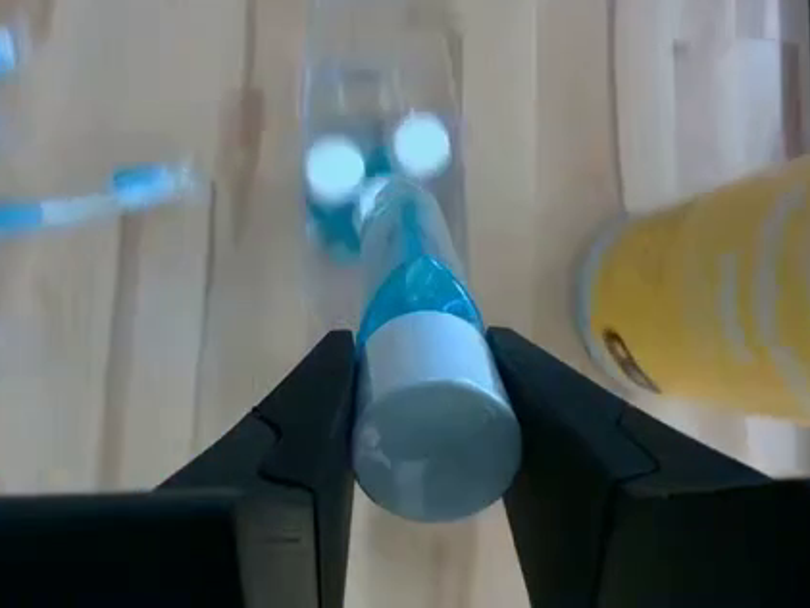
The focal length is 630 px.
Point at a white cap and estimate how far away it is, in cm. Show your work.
Location: (333, 154)
Edges: (306, 170), (364, 170)
Size in the image = 364 - 306 = 58 px
Physical size ~ 2.5 cm
Depth = focal length * physical size / size in the image = 630 * 2.5 / 58 = 27.2 cm
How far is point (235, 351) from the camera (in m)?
0.31
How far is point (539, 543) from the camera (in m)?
0.08
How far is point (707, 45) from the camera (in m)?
0.38
